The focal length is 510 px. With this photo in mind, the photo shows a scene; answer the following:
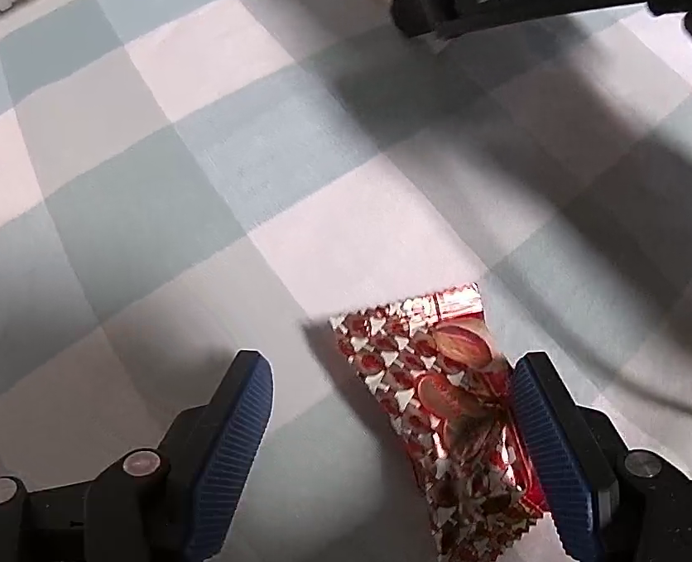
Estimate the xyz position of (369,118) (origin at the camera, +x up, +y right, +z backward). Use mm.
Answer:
(61, 8, -185)

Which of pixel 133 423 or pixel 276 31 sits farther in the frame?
pixel 276 31

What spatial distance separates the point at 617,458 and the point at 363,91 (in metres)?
0.160

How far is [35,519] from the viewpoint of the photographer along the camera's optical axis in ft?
0.231

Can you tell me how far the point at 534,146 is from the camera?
18.4 centimetres

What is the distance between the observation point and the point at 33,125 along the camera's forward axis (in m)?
0.179

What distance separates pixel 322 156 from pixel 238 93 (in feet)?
0.149

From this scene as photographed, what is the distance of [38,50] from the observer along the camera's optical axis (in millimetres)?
194

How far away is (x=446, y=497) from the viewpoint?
126mm

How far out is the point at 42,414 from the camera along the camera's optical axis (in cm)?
13.8

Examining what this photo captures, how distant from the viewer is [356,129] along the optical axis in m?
0.183

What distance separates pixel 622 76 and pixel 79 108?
0.248 m

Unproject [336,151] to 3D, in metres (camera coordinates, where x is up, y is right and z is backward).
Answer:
(0.046, -0.004, -0.180)

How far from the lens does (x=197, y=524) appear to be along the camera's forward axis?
0.074m

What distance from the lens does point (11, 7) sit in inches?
8.11

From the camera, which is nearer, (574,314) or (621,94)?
(574,314)

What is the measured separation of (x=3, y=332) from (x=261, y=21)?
16.4 cm

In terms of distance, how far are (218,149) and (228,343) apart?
0.236ft

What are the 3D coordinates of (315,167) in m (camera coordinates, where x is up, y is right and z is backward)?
(0.040, -0.011, -0.177)

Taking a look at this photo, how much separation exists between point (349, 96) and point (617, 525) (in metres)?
0.171

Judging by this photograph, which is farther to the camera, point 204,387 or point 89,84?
point 89,84
